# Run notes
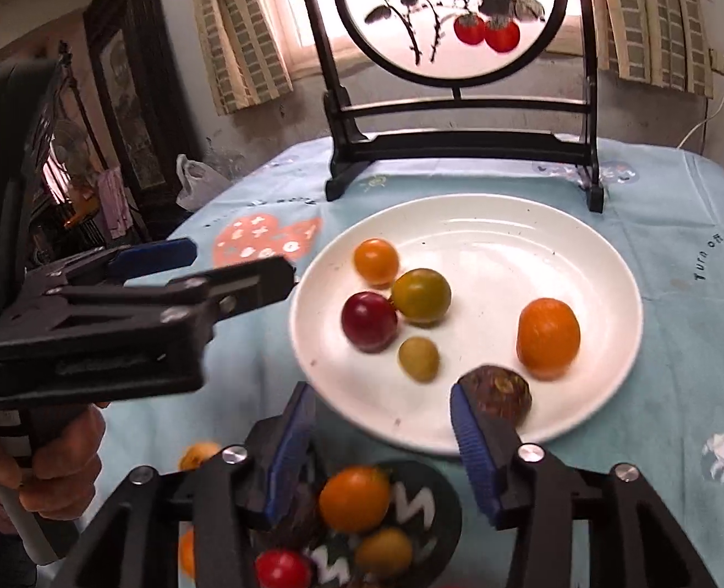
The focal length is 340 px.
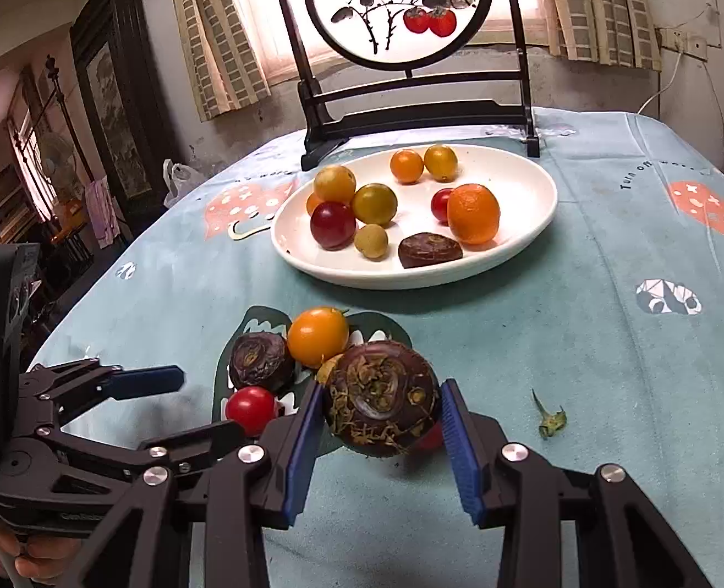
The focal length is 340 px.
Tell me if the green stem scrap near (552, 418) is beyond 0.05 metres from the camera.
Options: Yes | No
Yes

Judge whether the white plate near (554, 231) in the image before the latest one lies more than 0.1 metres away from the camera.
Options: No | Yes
Yes

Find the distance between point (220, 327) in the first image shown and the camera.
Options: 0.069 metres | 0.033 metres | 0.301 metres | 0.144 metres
0.301 metres

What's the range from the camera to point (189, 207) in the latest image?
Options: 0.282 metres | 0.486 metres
0.486 metres

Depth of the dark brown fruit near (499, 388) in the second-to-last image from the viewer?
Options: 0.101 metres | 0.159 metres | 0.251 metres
0.159 metres

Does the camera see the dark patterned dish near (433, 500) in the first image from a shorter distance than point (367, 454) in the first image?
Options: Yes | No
Yes

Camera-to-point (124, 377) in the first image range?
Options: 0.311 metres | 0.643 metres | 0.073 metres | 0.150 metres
0.073 metres

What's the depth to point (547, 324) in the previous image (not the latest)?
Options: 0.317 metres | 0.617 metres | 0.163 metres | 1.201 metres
0.163 metres

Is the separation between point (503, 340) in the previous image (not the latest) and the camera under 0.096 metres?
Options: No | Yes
No

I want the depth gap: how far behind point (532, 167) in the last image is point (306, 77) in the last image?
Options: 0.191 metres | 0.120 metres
0.191 metres

